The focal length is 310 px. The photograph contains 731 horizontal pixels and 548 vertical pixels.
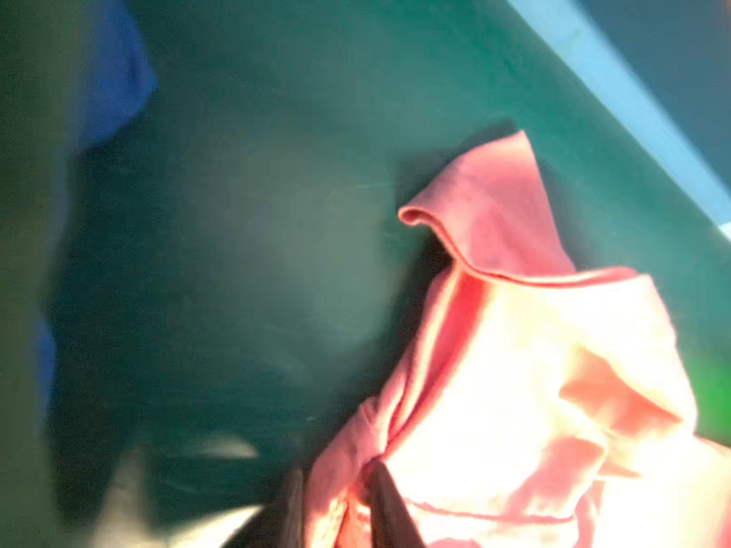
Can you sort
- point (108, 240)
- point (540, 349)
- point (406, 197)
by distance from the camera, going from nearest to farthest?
1. point (108, 240)
2. point (406, 197)
3. point (540, 349)

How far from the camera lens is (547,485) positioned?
0.441 ft

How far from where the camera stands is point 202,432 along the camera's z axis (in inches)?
3.13

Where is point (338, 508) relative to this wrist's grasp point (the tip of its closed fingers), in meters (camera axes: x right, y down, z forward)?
(0.002, 0.008, -0.004)

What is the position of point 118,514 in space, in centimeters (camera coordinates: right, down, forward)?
(-6.5, 5.9, 7.0)

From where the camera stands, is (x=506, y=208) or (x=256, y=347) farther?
(x=506, y=208)

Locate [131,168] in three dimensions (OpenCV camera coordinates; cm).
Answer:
(-5.6, -2.4, 7.0)

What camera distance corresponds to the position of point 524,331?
0.12 m

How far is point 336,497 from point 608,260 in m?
0.17

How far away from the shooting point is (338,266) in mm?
96

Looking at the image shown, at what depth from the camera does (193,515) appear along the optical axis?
79 mm

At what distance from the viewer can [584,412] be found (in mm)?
141

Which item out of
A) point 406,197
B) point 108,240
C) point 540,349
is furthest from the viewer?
point 540,349

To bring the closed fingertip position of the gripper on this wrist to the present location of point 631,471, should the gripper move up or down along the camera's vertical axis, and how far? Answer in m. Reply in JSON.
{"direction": "down", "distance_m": 0.030}

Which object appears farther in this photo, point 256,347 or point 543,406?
point 543,406

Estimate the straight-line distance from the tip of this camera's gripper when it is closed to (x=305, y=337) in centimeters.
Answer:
3.9

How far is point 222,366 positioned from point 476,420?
0.09 m

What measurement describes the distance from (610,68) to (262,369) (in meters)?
0.19

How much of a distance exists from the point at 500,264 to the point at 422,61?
6.9 centimetres

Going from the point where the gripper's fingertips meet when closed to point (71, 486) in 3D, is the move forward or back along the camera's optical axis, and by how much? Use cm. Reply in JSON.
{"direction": "back", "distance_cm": 2.4}

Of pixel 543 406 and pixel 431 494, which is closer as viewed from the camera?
pixel 431 494

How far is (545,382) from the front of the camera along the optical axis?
132 mm

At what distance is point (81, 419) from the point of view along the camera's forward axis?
0.07 meters

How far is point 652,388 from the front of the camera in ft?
0.47

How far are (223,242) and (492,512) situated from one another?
13.9 cm

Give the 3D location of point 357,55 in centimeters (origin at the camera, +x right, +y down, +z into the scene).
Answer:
(-0.3, -6.0, 9.6)

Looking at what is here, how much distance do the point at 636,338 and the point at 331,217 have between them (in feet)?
0.45
